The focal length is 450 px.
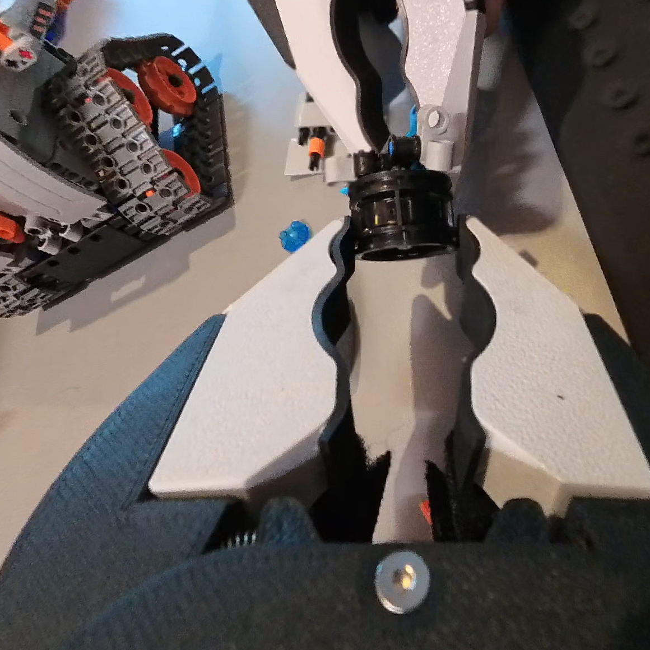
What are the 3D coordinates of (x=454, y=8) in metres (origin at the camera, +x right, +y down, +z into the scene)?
(0.037, -0.091, 0.114)

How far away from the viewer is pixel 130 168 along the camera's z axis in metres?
0.233

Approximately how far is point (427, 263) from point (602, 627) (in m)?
0.150

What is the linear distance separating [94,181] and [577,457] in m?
0.252

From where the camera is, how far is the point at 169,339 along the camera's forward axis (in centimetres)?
25.4

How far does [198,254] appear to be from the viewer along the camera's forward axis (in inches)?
10.32

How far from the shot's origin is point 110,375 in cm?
27.0

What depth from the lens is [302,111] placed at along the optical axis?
0.743ft

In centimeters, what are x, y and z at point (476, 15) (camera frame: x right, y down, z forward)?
(4.4, -9.0, 11.4)

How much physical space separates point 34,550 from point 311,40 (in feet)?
0.481

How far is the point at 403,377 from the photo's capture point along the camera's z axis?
0.578 ft

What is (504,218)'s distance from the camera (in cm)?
16.8

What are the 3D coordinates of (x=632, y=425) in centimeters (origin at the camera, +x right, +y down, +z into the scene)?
(4.8, 1.5, 6.5)

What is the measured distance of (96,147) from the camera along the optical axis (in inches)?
9.09

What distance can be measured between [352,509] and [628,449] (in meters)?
0.124

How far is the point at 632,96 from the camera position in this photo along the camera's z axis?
5.19 inches
